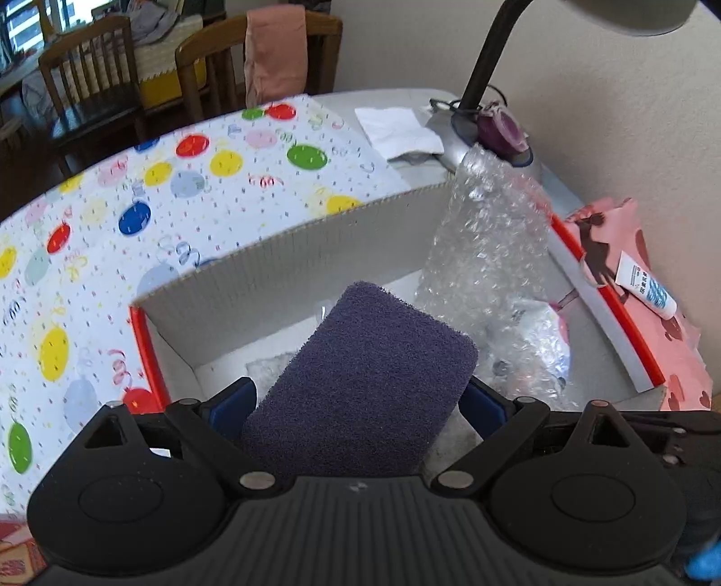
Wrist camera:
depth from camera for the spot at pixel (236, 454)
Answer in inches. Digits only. 2.6
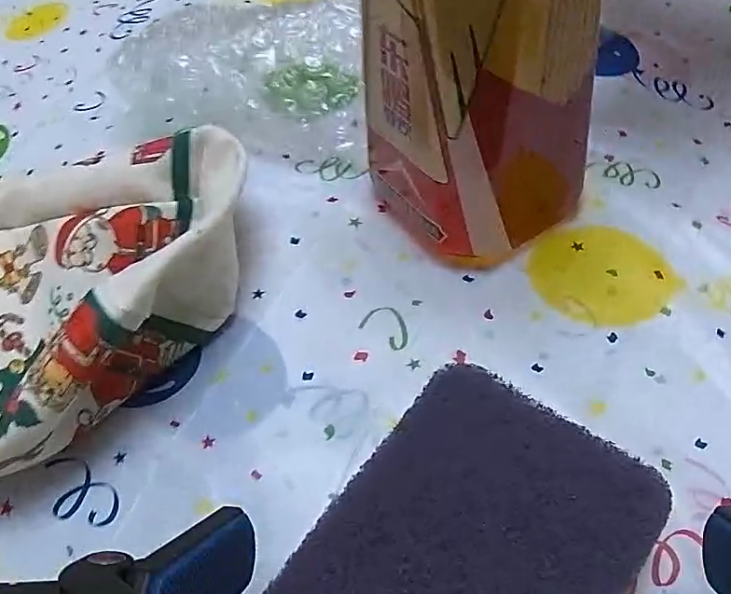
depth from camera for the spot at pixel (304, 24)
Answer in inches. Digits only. 13.1
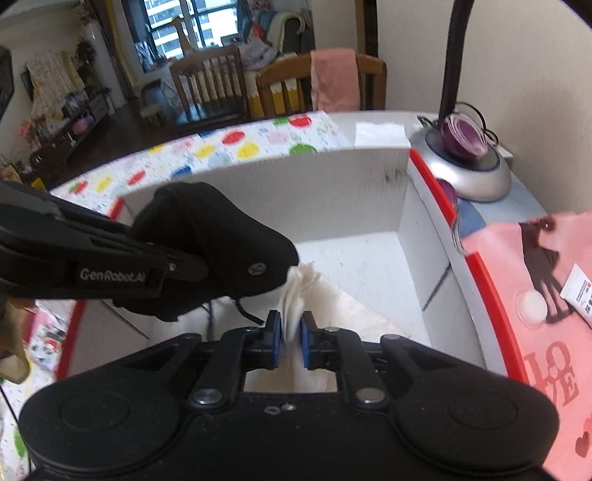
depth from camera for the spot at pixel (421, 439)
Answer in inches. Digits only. 1.6
